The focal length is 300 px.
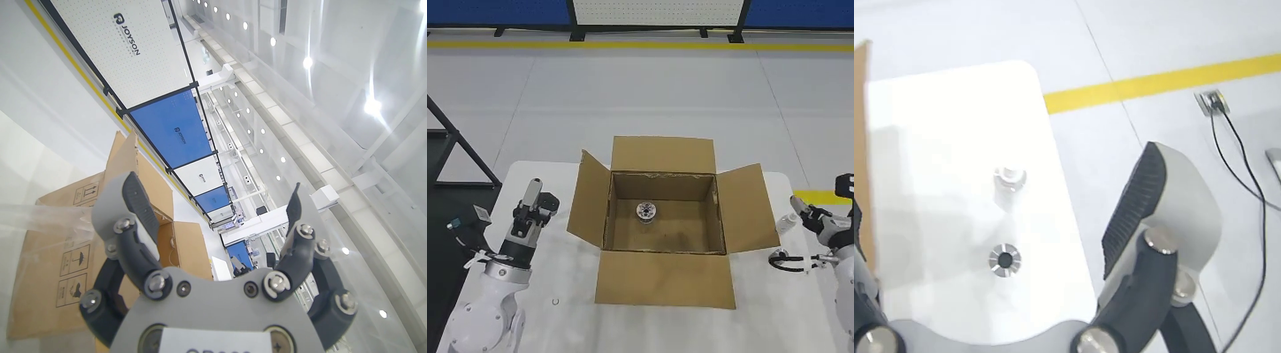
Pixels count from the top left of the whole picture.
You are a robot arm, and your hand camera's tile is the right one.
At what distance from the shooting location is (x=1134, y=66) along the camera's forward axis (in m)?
1.342

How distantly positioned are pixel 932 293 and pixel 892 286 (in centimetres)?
5.3

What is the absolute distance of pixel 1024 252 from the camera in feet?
1.367

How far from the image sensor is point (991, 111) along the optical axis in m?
0.460

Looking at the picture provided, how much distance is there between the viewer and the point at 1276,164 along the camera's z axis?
4.136ft

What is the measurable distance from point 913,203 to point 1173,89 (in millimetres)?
1178

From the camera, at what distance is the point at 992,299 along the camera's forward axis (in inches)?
15.42

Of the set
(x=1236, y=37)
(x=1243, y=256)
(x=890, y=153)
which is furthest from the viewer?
(x=1236, y=37)

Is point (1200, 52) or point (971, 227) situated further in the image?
point (1200, 52)

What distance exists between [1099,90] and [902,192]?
97.2 centimetres

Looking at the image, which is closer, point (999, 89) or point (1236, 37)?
point (999, 89)

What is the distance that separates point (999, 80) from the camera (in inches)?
18.85

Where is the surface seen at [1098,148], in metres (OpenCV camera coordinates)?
(0.103, -0.087, 1.128)

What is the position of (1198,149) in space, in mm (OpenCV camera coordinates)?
(477, -93, 1223)

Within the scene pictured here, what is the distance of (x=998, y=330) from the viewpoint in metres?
0.383

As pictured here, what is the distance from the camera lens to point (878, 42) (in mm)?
1131

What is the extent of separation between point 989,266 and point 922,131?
0.219 metres
